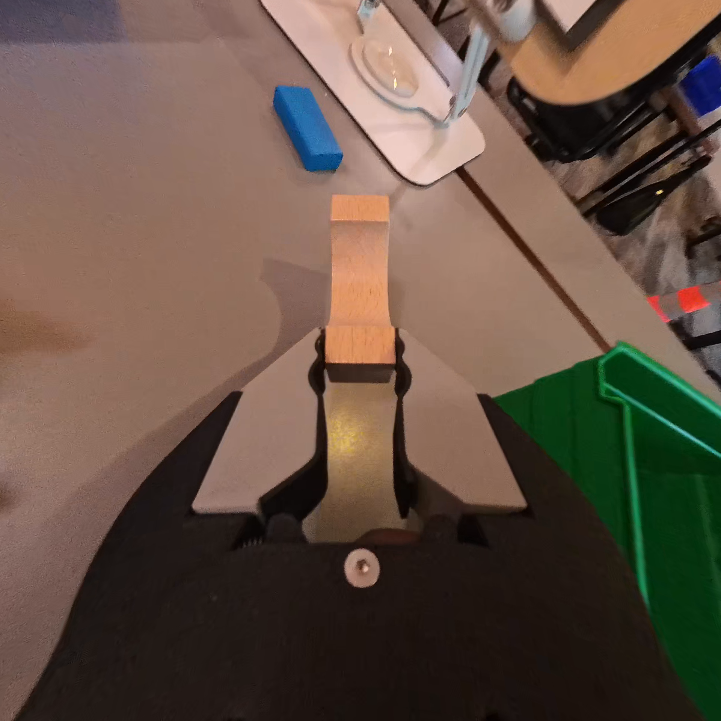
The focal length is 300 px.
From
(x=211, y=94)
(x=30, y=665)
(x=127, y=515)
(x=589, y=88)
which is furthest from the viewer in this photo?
(x=211, y=94)

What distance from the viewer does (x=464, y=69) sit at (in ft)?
0.798

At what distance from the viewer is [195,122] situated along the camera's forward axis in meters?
0.201

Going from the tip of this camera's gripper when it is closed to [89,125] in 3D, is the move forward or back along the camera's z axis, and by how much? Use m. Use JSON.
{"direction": "forward", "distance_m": 0.019}

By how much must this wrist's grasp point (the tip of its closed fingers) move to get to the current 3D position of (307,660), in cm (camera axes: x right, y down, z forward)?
(-0.7, 5.5, -11.2)

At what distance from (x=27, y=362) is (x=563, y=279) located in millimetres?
444

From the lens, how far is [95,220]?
0.521 ft

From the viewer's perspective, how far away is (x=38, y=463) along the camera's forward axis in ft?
0.407

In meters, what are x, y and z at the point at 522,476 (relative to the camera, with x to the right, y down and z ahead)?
(0.037, 0.027, 0.069)

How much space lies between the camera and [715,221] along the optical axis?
3.668 meters

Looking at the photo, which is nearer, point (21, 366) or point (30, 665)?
point (30, 665)

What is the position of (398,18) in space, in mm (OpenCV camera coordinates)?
(44, -399, 353)

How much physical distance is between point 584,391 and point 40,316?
267 millimetres

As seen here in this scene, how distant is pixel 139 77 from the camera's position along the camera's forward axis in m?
0.193

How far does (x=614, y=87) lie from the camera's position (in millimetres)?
162

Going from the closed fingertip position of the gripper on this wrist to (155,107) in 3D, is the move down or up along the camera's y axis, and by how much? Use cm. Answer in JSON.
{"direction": "up", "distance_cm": 14.6}

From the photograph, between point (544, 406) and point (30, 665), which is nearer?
point (30, 665)

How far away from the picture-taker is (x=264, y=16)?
25.8 cm

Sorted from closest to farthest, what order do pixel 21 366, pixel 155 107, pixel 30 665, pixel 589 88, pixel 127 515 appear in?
pixel 127 515, pixel 30 665, pixel 21 366, pixel 589 88, pixel 155 107

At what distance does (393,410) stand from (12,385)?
187 mm

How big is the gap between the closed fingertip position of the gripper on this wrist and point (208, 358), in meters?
0.084

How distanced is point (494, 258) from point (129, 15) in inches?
13.04

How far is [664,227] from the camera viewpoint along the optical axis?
2.959 meters

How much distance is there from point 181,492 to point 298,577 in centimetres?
3.4

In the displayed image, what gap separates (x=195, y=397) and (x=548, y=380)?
20.1 cm

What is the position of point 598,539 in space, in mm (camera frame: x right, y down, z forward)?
(45, 34, 58)
